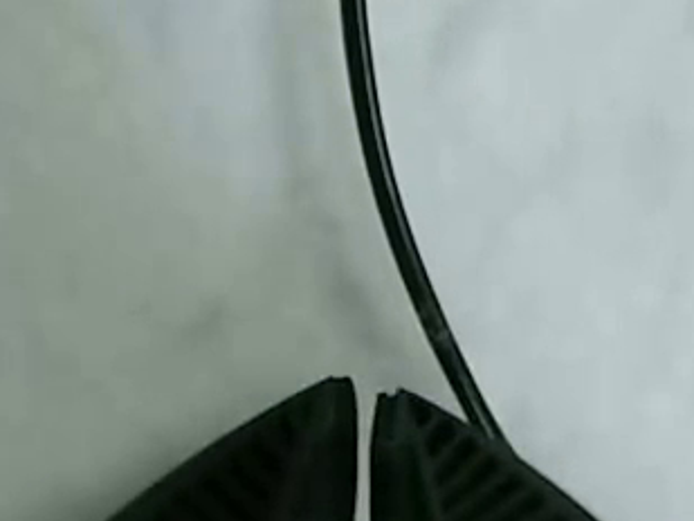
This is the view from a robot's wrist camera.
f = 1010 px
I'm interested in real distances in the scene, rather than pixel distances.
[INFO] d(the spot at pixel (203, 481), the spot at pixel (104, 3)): 0.071 metres.
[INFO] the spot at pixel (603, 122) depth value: 0.142 metres.
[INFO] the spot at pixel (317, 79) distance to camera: 0.145 metres.
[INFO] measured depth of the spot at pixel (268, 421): 0.125 metres.
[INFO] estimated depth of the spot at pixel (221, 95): 0.145 metres.
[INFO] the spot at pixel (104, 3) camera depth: 0.147 metres.
